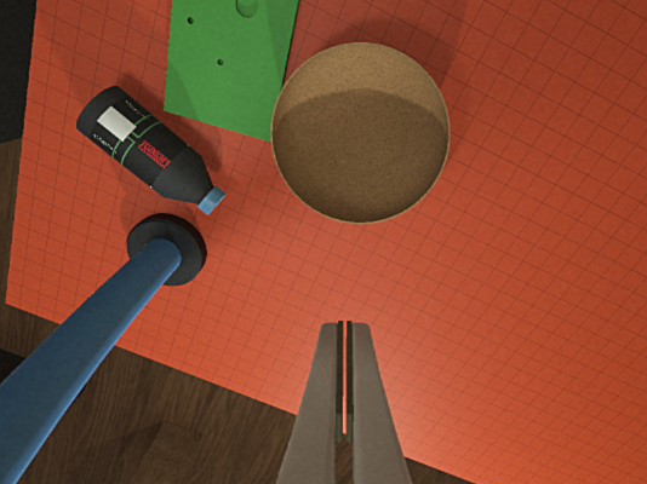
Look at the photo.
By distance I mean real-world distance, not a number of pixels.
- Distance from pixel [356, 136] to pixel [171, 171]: 18.7 centimeters
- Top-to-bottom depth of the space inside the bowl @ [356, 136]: 5.3 centimeters
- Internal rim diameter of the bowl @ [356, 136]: 16.0 centimeters
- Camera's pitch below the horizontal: 64 degrees
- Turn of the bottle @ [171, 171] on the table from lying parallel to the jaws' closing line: 42 degrees
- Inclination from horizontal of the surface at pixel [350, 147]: 0 degrees
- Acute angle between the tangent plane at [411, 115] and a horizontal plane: 30 degrees
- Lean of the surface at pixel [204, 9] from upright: 90 degrees
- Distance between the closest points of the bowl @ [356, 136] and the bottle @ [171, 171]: 7.8 centimeters
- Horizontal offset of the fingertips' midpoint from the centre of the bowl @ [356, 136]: 0.9 centimeters
